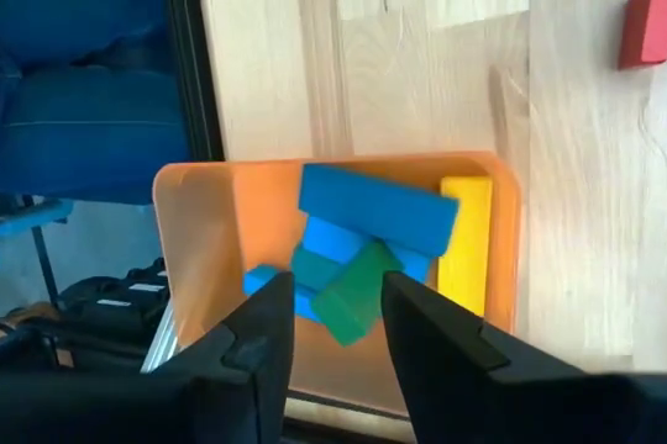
<question>Which of the red block located at [661, 24] or the green block located at [346, 306] does not have the other one to its right, from the camera's view?
(A) the green block
(B) the red block</question>
<answer>(B)</answer>
<question>If someone pokes the right side of the red block located at [661, 24] from the camera's perspective, does it slide farther or closer with respect to the green block located at [346, 306]?
(A) farther
(B) closer</question>
<answer>(B)</answer>
